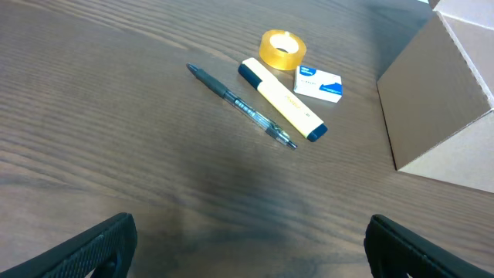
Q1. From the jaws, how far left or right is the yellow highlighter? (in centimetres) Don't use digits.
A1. Four centimetres right

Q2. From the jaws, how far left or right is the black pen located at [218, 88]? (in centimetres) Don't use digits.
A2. Three centimetres left

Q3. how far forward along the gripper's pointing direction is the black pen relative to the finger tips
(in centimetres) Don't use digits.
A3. Eighteen centimetres

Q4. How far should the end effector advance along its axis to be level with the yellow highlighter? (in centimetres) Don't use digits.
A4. Seventeen centimetres

